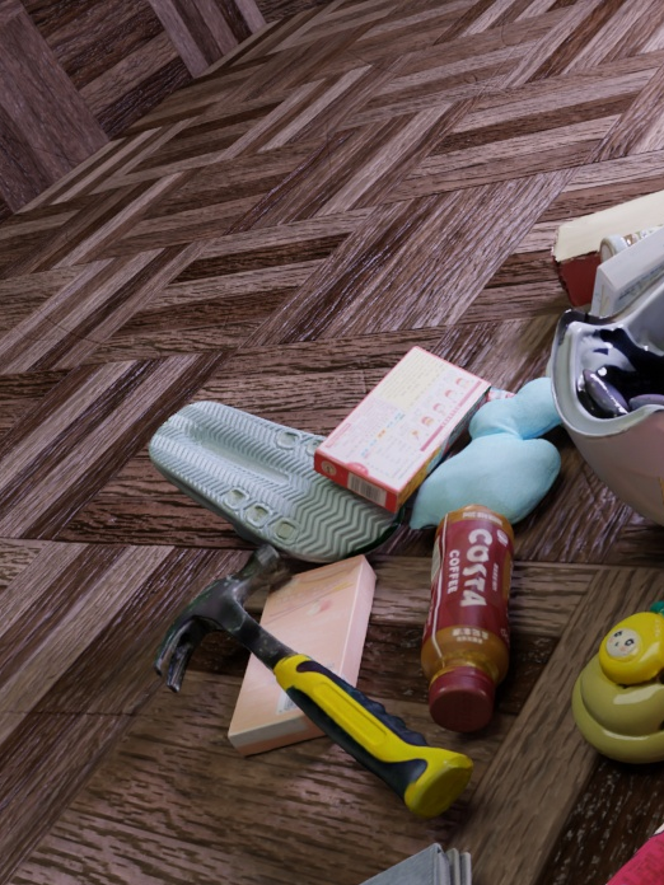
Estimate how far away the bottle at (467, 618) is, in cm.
78.1
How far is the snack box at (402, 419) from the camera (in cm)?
94.4
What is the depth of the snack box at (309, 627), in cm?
85.2
